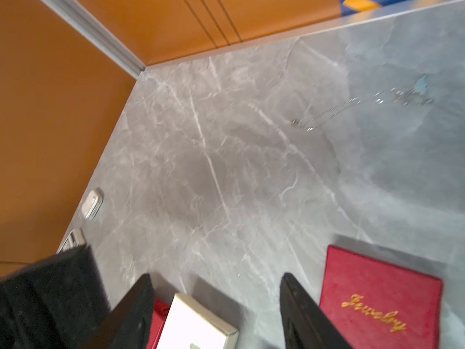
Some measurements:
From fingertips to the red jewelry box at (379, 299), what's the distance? ~18.4 centimeters.
